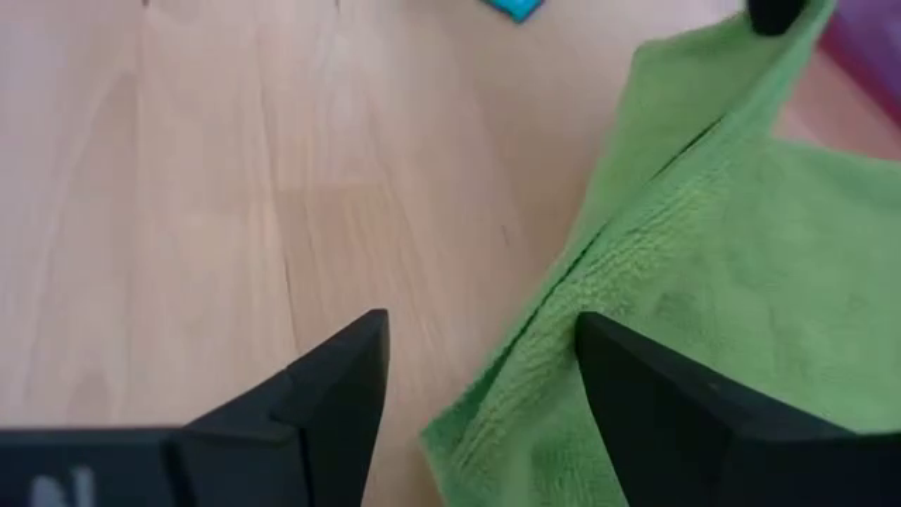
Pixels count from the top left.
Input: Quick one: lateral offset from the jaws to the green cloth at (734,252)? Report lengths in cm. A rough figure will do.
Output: right 11
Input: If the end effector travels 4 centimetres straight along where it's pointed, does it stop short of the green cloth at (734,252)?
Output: Yes.
